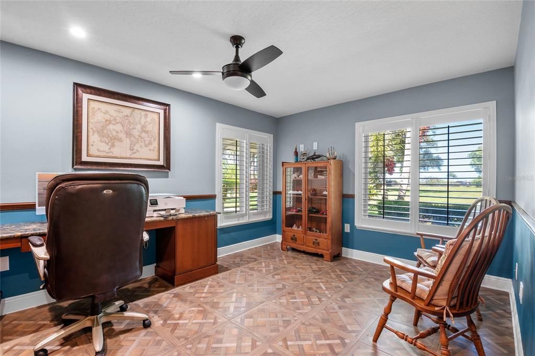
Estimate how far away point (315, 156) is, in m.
4.367
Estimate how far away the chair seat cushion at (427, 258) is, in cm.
233.0
